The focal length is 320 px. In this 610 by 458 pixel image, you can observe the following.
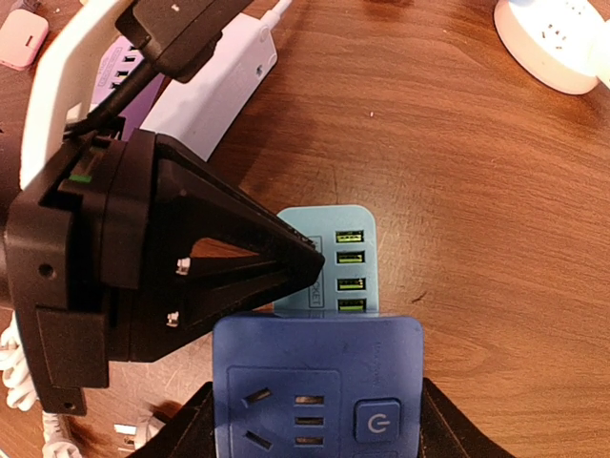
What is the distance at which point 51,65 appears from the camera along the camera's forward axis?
4.8 centimetres

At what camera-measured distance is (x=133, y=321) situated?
84 mm

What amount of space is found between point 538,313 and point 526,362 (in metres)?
0.031

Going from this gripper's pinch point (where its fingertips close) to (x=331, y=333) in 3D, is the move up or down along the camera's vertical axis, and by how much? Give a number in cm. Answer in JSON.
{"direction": "up", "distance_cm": 2.6}

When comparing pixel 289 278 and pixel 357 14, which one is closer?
pixel 289 278

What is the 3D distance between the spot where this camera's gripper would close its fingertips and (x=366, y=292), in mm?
62

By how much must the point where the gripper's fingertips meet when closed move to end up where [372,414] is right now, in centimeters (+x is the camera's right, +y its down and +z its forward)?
(1.5, -0.5, -1.7)

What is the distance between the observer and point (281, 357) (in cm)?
8.1

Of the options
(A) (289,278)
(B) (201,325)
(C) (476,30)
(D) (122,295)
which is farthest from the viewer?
(C) (476,30)

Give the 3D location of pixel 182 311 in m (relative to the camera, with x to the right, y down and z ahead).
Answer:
(-0.041, 0.027, 0.097)

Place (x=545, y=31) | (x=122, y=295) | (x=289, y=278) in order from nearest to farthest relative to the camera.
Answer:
(x=122, y=295)
(x=289, y=278)
(x=545, y=31)

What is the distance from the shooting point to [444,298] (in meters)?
0.167

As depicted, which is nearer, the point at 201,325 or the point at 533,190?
the point at 201,325

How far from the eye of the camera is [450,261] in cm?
16.9

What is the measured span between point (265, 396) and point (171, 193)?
58mm

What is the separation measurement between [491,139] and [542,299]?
0.104m

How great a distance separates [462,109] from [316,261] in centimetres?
13.8

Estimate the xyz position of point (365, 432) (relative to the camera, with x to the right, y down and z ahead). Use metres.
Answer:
(0.015, 0.055, 0.074)

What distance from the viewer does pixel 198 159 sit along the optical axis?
0.111 meters

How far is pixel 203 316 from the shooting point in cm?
10.5

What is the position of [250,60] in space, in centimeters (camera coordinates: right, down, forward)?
(-3.4, -9.6, 16.8)

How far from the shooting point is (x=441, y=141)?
0.178m

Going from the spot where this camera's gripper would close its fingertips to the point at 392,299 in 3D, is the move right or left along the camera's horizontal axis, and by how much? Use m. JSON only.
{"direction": "right", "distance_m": 0.044}

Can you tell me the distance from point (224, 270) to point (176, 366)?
0.339 ft

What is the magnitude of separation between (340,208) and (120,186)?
0.342 ft

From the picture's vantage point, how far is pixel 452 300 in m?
0.166
